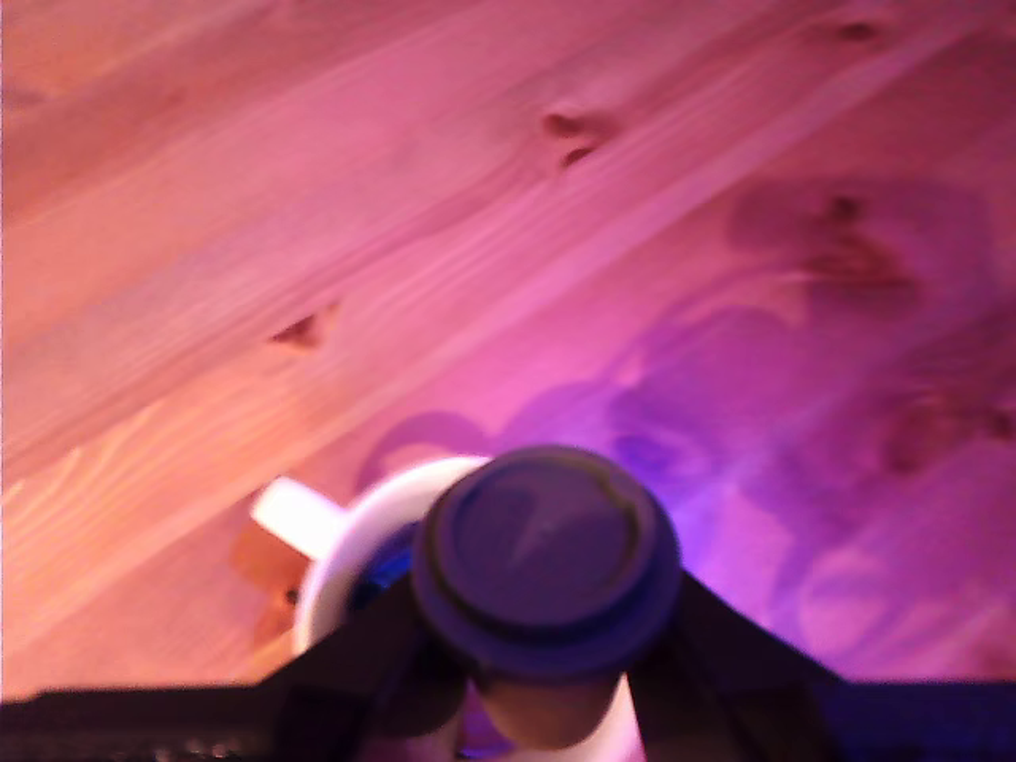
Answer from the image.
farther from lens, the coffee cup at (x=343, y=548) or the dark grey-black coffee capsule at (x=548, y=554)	coffee cup
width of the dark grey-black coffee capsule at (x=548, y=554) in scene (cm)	3
